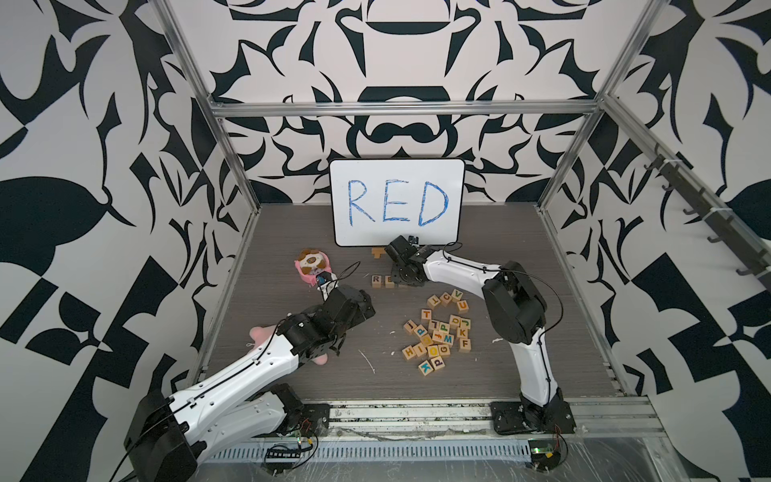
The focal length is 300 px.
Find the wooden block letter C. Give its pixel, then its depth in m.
(446, 298), 0.938 m
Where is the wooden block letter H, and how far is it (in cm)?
(408, 351), 84.0 cm
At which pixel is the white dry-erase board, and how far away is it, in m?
(374, 203), 0.974 m
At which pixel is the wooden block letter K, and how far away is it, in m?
(426, 367), 0.812 m
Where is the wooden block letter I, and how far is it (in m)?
(420, 350), 0.842 m
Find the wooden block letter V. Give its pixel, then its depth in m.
(455, 298), 0.948 m
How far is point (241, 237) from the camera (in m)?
1.184
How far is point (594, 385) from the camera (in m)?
0.814
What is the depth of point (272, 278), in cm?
101.3
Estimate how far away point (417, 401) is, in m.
0.788
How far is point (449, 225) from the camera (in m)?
1.009
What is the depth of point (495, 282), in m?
0.553
